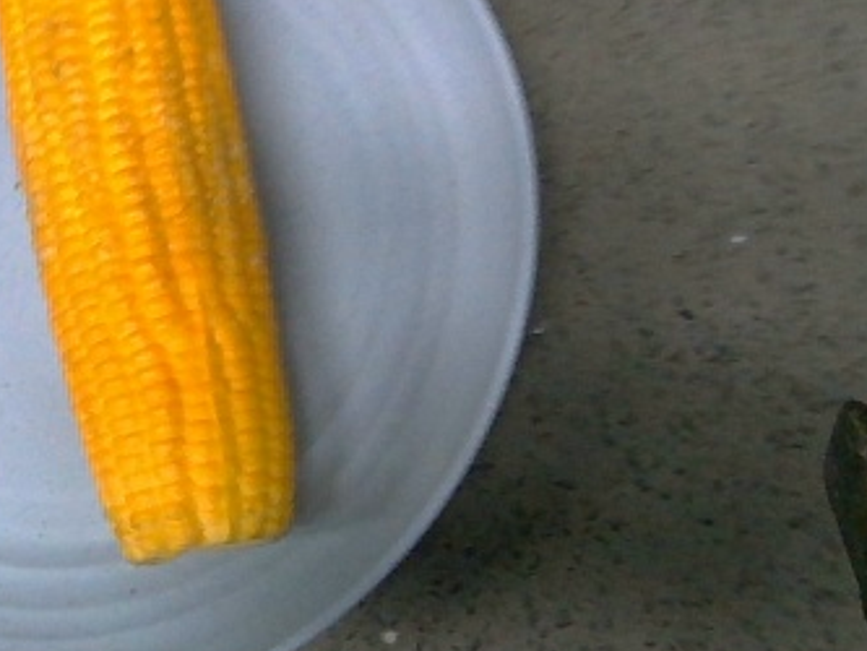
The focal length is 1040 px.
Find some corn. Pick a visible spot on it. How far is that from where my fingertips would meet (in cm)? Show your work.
Where the fingertips would meet: at (379, 430), depth ≈ 10.0 cm
Corn: at (147, 212), depth ≈ 20.7 cm
Ahead = object depth − fingertip depth = 20.7 − 10.0 = 10.7 cm
Right of the fingertips ≈ -3.8 cm
Down from the fingertips ≈ -2.0 cm
Distance = √(ahead² + right² + down²) = √(10.7² + (-3.8)² + (-2.0)²) = 11.5 cm
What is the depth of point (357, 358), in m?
0.235
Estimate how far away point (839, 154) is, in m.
0.248
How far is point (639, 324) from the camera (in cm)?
24.0
